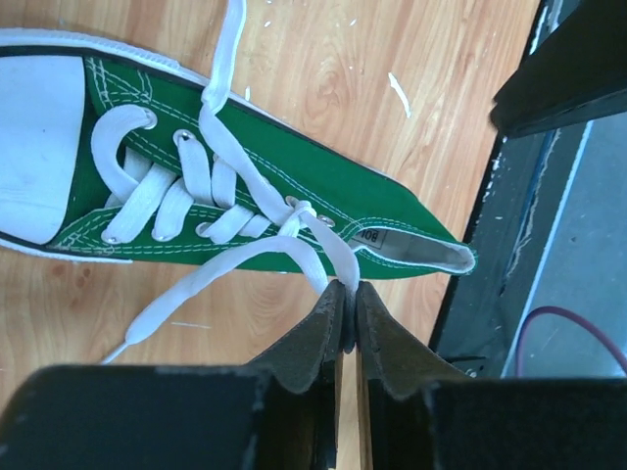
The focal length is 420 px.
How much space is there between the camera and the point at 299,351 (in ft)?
0.284

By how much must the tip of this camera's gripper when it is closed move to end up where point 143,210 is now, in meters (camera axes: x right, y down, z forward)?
(-0.079, -0.029, 0.022)

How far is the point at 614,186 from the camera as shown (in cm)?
46.0

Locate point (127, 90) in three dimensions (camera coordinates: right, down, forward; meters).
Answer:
(-0.071, -0.056, 0.171)

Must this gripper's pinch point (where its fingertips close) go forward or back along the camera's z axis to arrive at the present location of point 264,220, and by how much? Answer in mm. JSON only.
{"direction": "forward", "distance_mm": 35}

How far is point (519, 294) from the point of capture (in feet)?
1.360

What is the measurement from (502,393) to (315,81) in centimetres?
23.8

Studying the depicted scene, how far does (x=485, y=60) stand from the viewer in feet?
1.015

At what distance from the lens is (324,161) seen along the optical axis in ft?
0.737

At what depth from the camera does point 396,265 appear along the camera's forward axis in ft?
0.796

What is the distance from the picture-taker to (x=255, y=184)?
181 mm

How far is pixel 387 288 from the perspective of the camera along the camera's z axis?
32.2 cm

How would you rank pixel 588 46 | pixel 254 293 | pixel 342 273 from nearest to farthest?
1. pixel 588 46
2. pixel 342 273
3. pixel 254 293

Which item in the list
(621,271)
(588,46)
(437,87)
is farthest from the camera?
(621,271)

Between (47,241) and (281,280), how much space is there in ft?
0.433

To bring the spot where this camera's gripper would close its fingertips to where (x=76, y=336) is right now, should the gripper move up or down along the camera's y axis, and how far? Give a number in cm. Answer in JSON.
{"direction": "down", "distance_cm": 3.2}

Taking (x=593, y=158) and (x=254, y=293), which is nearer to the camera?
(x=254, y=293)

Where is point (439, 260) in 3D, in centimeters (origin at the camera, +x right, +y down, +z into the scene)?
(7.4, 1.5, 24.4)

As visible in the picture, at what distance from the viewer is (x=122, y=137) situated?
16.3 centimetres

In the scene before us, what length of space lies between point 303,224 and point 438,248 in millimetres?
97

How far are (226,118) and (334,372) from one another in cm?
14.5

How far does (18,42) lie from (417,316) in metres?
0.302

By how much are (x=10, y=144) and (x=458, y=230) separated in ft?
0.976

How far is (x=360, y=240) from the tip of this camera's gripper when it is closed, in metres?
0.078

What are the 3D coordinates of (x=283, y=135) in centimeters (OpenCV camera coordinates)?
(-1.4, -4.9, 21.3)

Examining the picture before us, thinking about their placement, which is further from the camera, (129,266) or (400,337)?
(129,266)

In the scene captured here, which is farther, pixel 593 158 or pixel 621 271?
pixel 621 271
